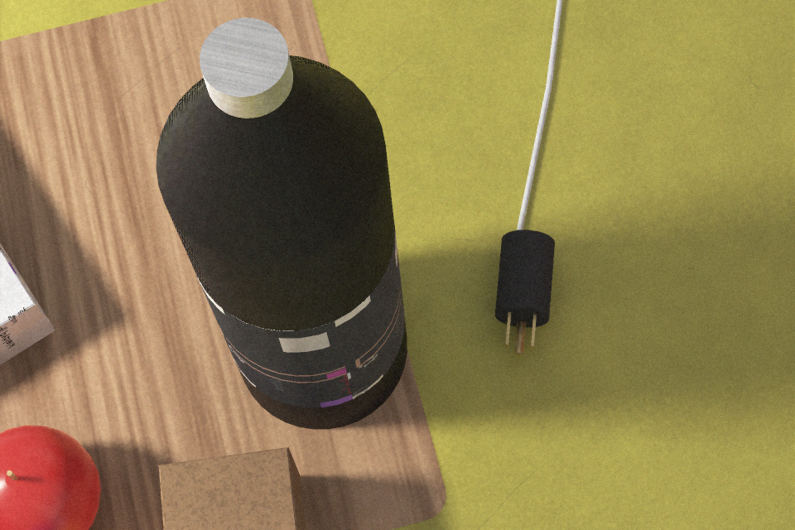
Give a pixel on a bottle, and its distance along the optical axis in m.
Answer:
[289, 225], 0.580 m

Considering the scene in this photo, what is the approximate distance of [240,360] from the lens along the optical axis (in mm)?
743

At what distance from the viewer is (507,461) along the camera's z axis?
2.616 ft

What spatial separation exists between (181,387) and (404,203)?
6.02 inches

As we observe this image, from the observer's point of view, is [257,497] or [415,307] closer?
[257,497]

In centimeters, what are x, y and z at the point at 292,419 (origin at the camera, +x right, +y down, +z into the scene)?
(-5.2, 7.7, 79.7)

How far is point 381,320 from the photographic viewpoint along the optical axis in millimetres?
707

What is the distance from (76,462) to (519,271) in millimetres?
237

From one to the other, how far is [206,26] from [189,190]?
330 millimetres

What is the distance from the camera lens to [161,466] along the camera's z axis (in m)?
0.74

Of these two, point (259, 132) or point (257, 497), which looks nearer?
point (259, 132)

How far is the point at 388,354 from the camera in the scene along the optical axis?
758 millimetres

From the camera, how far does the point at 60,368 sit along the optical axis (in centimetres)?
82.4

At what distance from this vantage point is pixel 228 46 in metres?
0.54

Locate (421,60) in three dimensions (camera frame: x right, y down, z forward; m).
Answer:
(0.014, -0.113, 0.881)

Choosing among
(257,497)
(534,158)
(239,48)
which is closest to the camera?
(239,48)

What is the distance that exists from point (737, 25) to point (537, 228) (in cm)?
16.5

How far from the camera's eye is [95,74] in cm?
88.6
